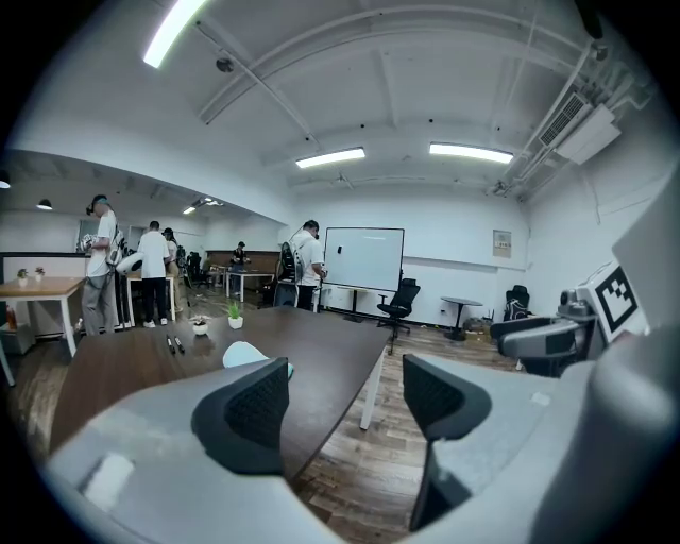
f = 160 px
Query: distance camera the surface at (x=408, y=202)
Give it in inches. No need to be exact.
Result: 121in
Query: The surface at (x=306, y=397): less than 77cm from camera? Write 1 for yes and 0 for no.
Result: 1
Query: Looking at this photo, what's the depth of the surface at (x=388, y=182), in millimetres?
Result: 3090mm
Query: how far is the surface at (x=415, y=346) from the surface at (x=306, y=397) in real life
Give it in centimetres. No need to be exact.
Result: 234cm
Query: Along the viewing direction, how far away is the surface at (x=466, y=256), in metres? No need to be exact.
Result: 2.72m
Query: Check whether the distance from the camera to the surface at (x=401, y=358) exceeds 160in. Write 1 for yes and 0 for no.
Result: 0
